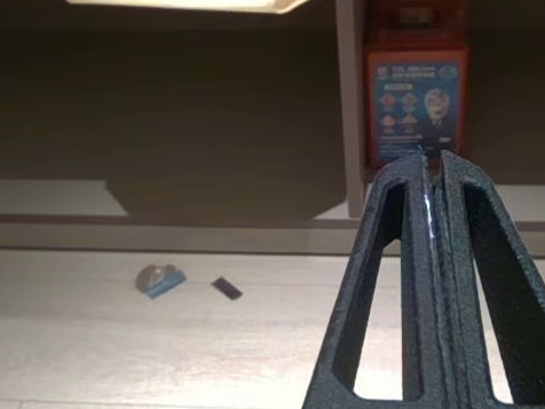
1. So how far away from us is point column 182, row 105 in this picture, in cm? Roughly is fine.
The camera is 123 centimeters from point column 182, row 105.
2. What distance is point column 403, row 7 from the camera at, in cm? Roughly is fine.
The camera is 101 centimeters from point column 403, row 7.
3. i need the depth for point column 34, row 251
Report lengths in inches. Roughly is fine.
Depth: 45 inches.
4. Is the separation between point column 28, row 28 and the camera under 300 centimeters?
Yes.
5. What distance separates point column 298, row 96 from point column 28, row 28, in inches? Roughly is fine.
Approximately 22 inches.
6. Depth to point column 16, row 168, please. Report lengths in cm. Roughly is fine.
That's 117 centimeters.
